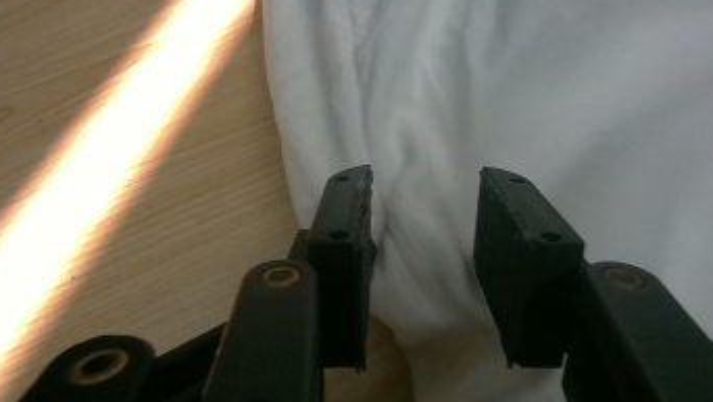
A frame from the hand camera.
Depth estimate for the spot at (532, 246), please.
7.3 centimeters
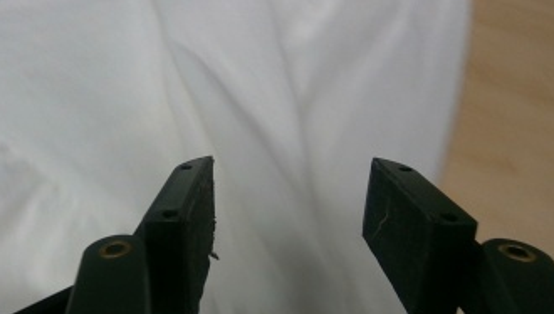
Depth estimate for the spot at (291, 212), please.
17.7 centimeters
